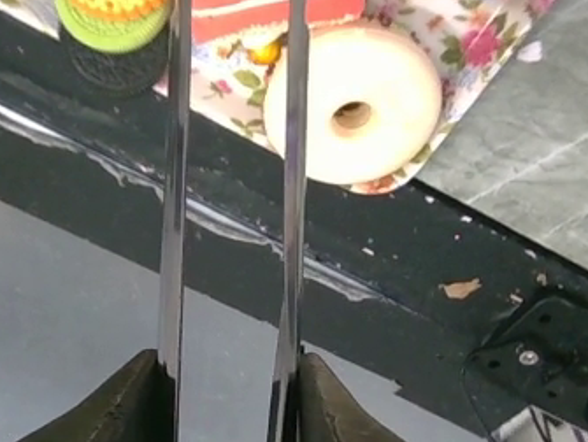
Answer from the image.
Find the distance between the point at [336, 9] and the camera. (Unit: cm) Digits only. 25.8
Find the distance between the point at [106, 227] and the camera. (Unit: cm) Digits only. 36.1
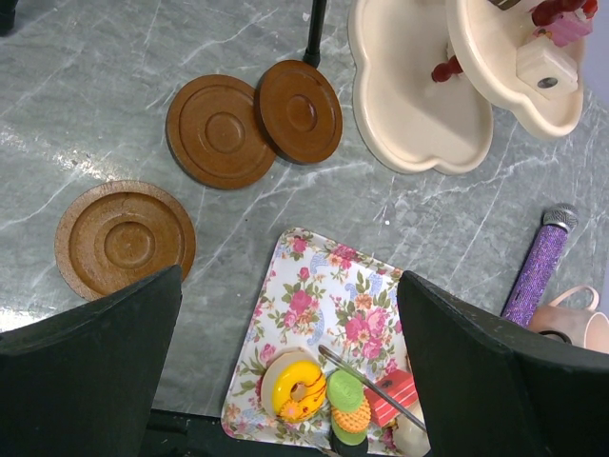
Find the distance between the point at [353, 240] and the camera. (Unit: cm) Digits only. 44.3
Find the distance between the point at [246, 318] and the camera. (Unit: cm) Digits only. 37.6
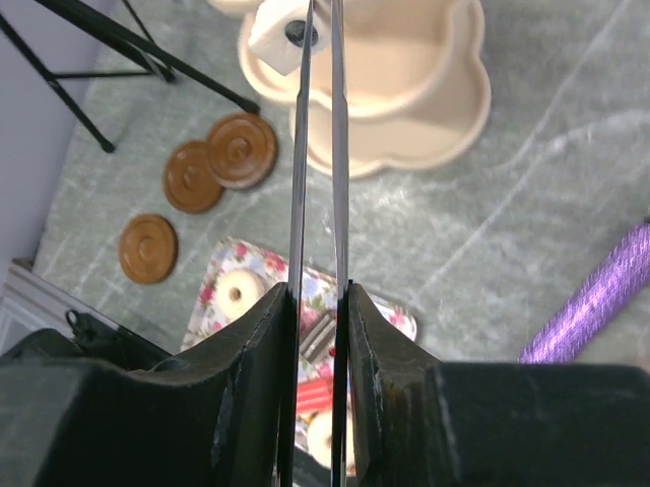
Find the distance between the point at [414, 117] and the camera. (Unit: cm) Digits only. 48.7
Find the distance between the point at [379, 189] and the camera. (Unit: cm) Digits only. 50.3
